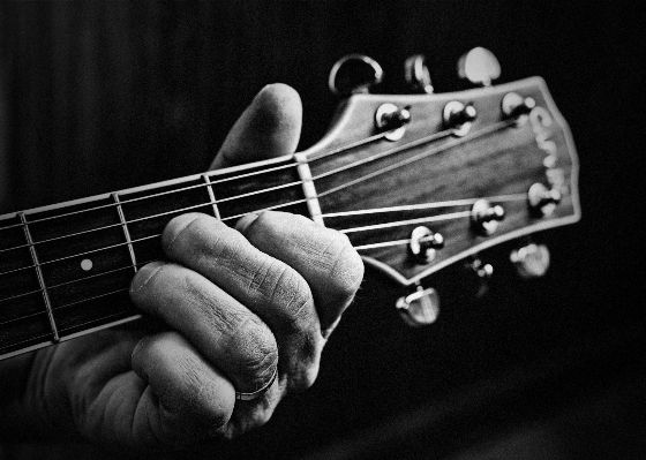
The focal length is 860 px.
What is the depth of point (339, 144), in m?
0.326
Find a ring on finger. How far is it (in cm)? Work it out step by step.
Position in the image: (257, 391)
Edge pixels: (237, 399), (277, 376)
Apparent size = √((277 − 237)² + (399 − 376)²) = 46 px
Physical size ≈ 1.6 cm
Distance = focal length × physical size / apparent size = 860 × 1.6 / 46 = 29.9 cm
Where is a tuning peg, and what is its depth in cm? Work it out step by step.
Position in the image: (354, 75)
Edge pixels: (328, 82), (381, 67)
Apparent size = √((381 − 328)² + (82 − 67)²) = 55 px
Physical size ≈ 2.2 cm
Distance = focal length × physical size / apparent size = 860 × 2.2 / 55 = 34.4 cm
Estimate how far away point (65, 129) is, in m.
0.362
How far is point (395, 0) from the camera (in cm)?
43.3
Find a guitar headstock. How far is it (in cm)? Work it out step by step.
Position in the image: (445, 174)
Edge pixels: (318, 193), (575, 153)
Apparent size = √((575 − 318)² + (193 − 153)²) = 260 px
Physical size ≈ 10.4 cm
Distance = focal length × physical size / apparent size = 860 × 10.4 / 260 = 34.4 cm
